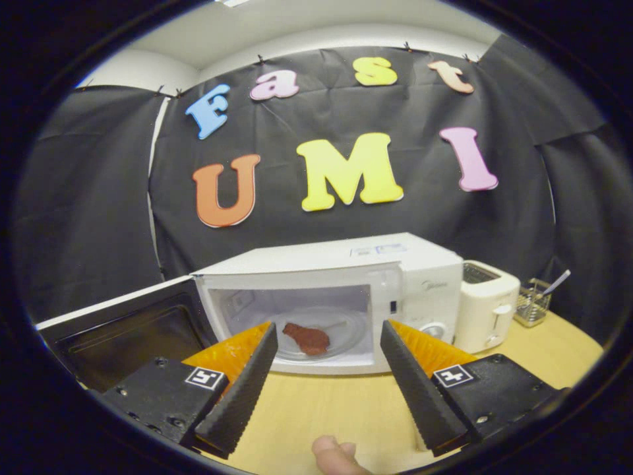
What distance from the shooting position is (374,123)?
2.248ft

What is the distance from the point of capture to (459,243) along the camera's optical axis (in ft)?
2.08

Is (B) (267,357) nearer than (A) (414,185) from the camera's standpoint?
Yes

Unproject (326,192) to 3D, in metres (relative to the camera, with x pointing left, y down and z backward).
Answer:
(-0.033, -0.177, -0.728)

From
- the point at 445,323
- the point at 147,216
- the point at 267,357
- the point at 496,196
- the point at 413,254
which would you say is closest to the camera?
the point at 267,357

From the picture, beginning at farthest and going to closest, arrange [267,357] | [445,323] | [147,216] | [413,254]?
[147,216]
[413,254]
[445,323]
[267,357]

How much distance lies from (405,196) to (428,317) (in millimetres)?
544

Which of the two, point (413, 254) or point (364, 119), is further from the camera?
point (364, 119)

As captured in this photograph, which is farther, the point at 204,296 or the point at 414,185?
the point at 414,185

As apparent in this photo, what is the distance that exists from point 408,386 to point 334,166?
746 mm

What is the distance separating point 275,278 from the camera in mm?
309

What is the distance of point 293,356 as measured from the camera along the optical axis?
357 millimetres

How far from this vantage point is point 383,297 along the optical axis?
27.9 centimetres

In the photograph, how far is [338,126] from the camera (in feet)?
2.33

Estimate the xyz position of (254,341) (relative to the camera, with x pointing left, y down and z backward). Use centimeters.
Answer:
(4.0, 7.4, -11.4)

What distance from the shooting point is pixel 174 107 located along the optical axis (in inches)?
29.38

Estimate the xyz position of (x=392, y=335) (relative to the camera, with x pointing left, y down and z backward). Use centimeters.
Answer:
(-4.8, 7.1, -11.6)

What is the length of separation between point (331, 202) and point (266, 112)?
0.54 meters

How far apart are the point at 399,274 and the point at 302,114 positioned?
80.1 centimetres

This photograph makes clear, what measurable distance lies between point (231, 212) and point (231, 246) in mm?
151

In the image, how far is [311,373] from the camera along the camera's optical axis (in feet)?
1.06

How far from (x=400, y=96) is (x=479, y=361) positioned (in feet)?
3.24

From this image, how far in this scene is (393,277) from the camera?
27.2 centimetres
